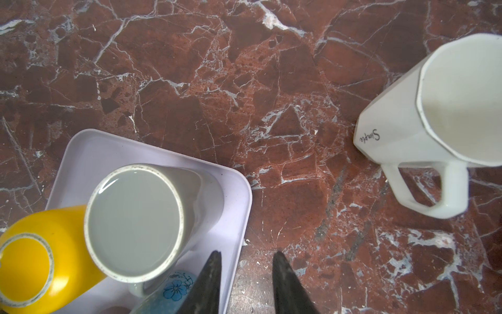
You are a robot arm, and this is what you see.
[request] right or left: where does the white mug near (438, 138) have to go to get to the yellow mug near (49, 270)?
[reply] Left.
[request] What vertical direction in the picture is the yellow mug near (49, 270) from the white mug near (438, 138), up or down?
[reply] Down.
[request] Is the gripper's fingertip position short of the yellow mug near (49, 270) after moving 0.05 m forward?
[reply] Nope.
